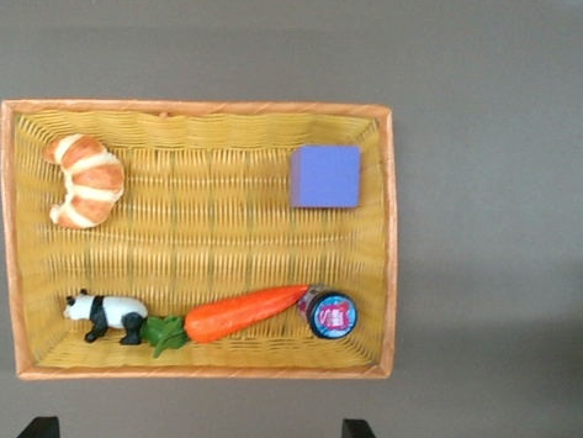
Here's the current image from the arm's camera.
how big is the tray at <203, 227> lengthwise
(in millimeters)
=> 397 mm.
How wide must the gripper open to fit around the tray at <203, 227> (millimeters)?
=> 276 mm.
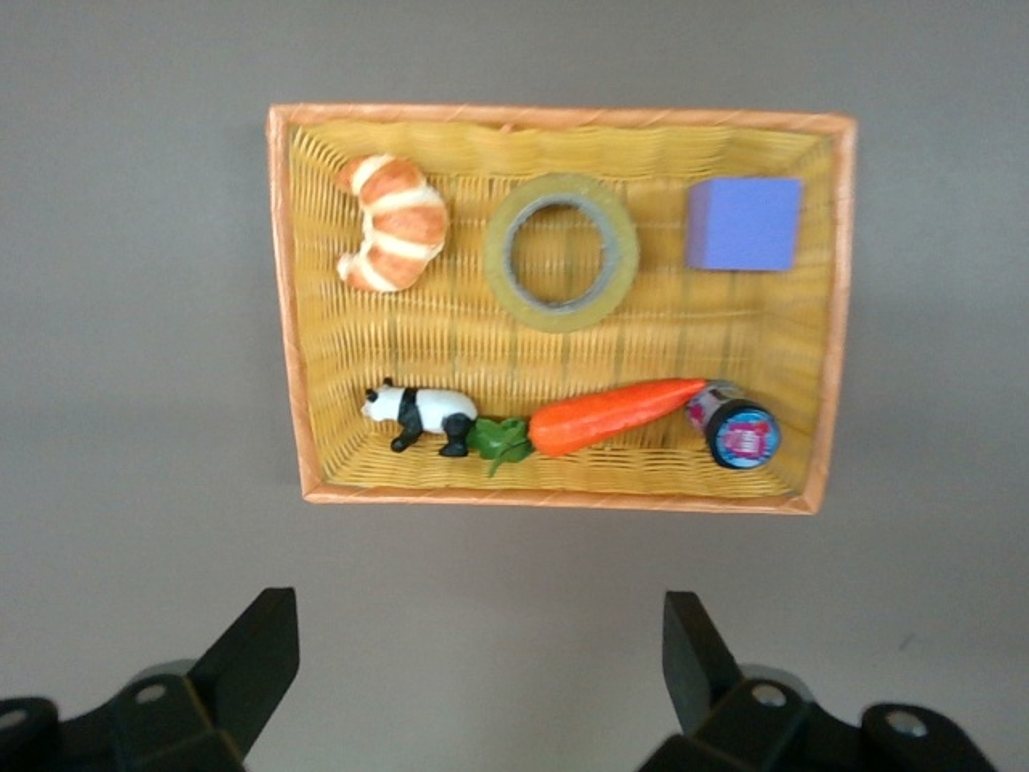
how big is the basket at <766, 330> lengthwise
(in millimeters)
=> 397 mm.
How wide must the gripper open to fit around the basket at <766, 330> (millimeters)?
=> 277 mm.
